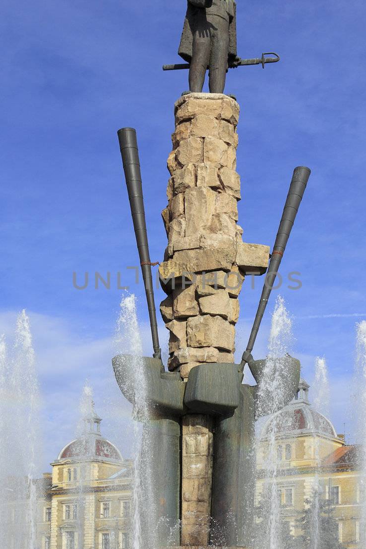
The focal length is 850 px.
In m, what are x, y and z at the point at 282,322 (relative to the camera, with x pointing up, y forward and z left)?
(-0.74, 13.03, -1.53)

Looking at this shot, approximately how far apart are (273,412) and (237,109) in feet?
16.2

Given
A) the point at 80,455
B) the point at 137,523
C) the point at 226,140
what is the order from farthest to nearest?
the point at 80,455
the point at 226,140
the point at 137,523

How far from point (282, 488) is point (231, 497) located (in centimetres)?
2320

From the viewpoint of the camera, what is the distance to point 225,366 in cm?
1146

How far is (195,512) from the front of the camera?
11.5 meters

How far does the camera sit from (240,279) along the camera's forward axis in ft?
42.3

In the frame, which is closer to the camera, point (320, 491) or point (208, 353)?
point (208, 353)

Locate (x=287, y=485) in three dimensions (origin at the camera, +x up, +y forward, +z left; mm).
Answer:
(-8205, 32956, -4079)

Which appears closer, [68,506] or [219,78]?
[219,78]

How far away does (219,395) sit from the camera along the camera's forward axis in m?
11.3

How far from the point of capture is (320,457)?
3346 centimetres

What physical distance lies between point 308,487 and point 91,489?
8.48 meters

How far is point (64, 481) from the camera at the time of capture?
3741cm

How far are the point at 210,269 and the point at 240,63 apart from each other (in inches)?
160

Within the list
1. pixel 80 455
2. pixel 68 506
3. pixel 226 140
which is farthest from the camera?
pixel 68 506

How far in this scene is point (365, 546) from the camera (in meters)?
13.2

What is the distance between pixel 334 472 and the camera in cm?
3582

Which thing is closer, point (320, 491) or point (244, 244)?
point (244, 244)

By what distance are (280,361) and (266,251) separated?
6.16ft

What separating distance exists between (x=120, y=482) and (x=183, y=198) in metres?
8.77

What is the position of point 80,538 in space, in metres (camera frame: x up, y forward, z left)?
(-5.79, 18.56, 2.24)

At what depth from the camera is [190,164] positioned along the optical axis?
1314cm
